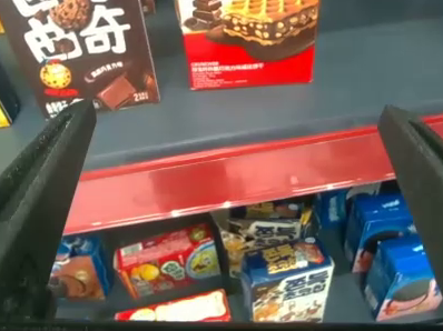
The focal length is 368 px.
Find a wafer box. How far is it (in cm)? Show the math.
Pixel: (247, 3)
Opposite edges: (177, 10), (319, 10)
Size in pixels = 319 - 177 = 142 px
Real size ≈ 9.8 cm
Depth = focal length · real size / size in pixels = 368 · 9.8 / 142 = 25.4 cm
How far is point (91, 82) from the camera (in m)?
0.266
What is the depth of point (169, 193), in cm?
24.5
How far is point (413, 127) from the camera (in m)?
0.107
